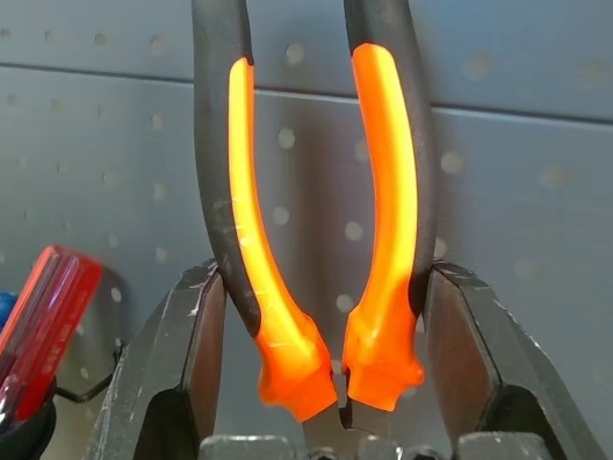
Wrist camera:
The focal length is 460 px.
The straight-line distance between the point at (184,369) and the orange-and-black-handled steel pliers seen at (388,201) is 6.6 centimeters.
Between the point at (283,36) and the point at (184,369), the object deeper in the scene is the point at (283,36).
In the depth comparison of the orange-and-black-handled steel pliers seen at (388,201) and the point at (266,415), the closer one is the orange-and-black-handled steel pliers seen at (388,201).
